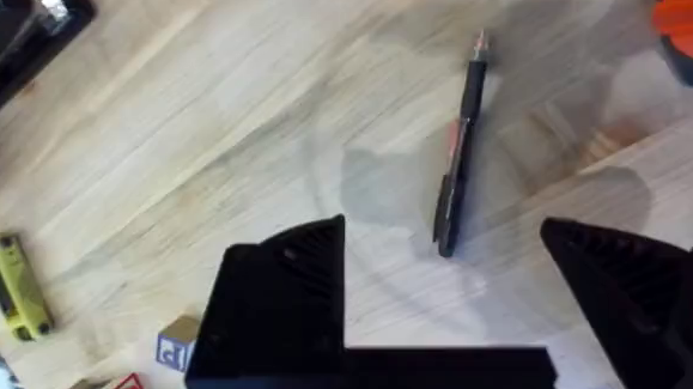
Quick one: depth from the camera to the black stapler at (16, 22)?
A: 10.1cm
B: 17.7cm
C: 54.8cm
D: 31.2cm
D

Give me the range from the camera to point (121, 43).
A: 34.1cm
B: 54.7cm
A

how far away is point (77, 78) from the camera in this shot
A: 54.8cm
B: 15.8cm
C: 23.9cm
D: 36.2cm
D

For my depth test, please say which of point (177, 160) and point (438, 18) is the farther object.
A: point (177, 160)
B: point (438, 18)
A

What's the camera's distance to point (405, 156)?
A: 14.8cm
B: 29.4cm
B

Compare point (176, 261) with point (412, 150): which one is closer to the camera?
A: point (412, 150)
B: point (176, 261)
A

